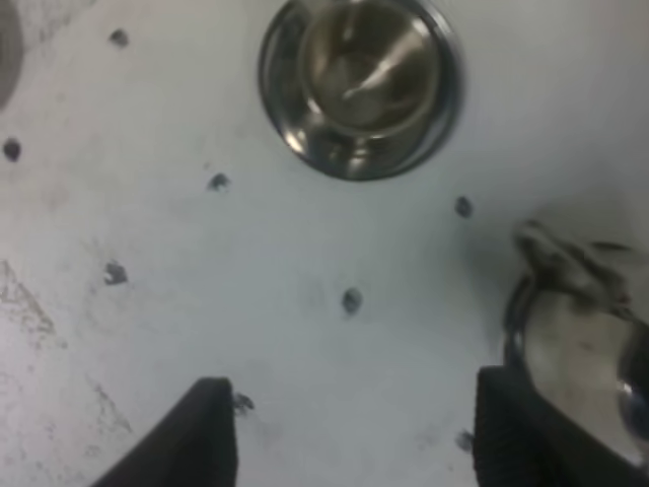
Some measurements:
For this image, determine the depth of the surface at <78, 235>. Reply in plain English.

Roughly 10.9 in.

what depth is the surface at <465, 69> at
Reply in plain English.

Close to 11.8 in.

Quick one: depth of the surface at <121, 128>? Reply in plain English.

That's 11.0 in.

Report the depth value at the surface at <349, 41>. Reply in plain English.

The depth is 11.0 in.

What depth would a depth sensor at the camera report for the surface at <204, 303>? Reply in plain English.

11.2 in or so.

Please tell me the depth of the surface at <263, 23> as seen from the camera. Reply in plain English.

Maybe 11.3 in.

